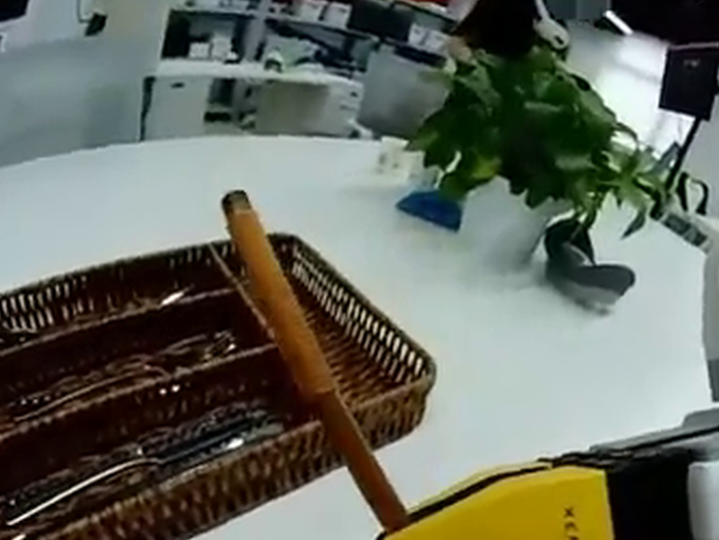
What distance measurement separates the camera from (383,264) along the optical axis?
583mm

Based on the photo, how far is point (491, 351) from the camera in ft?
1.499

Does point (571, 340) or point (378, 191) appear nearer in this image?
point (571, 340)

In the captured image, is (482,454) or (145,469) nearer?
(145,469)

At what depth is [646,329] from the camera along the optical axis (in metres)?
0.596

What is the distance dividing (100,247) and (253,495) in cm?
39.7

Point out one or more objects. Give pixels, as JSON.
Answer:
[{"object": "wicker tray", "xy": [387, 379]}]

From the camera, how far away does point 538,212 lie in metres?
0.622

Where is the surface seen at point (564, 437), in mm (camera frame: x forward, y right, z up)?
(356, 180, -147)

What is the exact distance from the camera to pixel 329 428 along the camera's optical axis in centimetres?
9.7

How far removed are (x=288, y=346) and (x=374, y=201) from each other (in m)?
0.701

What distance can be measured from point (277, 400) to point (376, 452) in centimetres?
8.4

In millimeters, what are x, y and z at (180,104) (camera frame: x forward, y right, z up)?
(2175, -974, 890)

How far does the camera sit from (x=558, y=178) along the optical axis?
53.5 cm

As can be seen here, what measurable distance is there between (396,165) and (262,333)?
0.632 m

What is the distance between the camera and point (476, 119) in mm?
589

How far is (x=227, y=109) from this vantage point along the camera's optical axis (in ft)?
12.295

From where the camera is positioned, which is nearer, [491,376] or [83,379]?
[83,379]
